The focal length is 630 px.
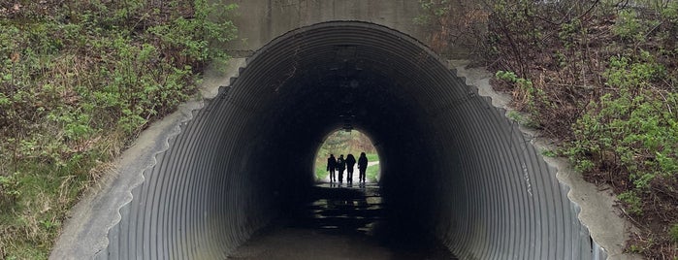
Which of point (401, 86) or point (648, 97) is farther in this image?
point (401, 86)

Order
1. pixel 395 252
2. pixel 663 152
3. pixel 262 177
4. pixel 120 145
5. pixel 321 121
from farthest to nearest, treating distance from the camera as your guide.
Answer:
pixel 321 121, pixel 262 177, pixel 395 252, pixel 120 145, pixel 663 152

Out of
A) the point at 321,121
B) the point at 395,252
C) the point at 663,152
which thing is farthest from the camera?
the point at 321,121

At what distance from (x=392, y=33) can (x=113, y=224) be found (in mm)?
5065

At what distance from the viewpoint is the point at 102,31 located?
371 inches

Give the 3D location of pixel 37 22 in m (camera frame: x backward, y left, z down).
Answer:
(-9.27, 4.42, -1.57)

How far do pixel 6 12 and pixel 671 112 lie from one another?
9040 mm

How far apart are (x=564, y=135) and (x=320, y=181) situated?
90.1 feet

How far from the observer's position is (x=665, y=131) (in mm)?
5980

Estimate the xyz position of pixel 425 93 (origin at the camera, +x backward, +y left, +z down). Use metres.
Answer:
(-11.20, -1.53, -0.64)

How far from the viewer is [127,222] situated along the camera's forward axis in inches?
249

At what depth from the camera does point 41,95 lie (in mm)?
7762

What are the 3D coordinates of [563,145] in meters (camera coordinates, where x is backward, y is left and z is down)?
(-7.04, -2.49, 0.17)

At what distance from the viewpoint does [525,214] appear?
7371 mm

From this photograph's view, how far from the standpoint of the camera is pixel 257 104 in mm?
11039

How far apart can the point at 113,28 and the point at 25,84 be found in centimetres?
208

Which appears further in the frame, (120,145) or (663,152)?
(120,145)

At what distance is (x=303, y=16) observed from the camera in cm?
932

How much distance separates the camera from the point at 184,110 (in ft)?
27.7

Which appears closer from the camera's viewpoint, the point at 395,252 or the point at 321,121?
the point at 395,252

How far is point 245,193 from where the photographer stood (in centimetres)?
1277

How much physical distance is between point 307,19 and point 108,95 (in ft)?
9.96

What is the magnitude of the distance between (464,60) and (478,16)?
695 millimetres
